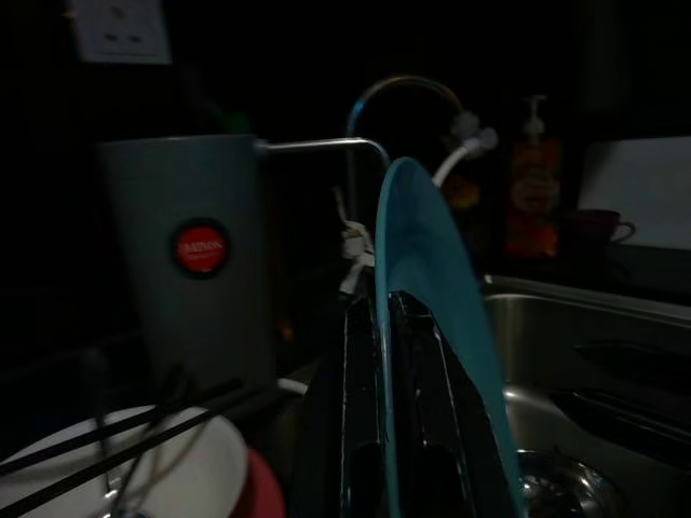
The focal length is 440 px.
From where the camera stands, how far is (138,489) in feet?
0.878

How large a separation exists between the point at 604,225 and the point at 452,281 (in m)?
0.725

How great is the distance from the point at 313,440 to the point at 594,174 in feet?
3.071

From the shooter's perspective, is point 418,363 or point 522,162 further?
point 522,162

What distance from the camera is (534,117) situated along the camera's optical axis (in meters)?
0.743

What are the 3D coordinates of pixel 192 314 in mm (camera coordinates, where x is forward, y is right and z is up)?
(351, -124, -46)

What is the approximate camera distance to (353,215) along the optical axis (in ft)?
1.857

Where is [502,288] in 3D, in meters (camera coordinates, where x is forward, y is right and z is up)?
(0.703, 0.248, -0.050)

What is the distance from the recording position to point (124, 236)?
34.8cm

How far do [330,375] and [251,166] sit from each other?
1.031 feet

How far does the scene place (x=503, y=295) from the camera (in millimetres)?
663

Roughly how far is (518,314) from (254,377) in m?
0.419

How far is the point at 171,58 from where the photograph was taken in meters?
0.459

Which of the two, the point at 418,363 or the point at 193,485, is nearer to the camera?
the point at 418,363

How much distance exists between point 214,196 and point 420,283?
20.6 centimetres

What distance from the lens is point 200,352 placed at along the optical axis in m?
0.356

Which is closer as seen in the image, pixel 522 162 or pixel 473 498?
pixel 473 498

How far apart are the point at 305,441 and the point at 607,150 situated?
94.3 centimetres

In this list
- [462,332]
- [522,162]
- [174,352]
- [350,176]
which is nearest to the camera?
[462,332]

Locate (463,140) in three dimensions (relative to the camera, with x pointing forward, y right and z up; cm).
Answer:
(62.3, 16.5, 16.6)

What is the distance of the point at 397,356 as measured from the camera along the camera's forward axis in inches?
3.25

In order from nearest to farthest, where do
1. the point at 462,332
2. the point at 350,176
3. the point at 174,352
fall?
the point at 462,332, the point at 174,352, the point at 350,176

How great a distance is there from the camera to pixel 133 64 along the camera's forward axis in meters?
0.437
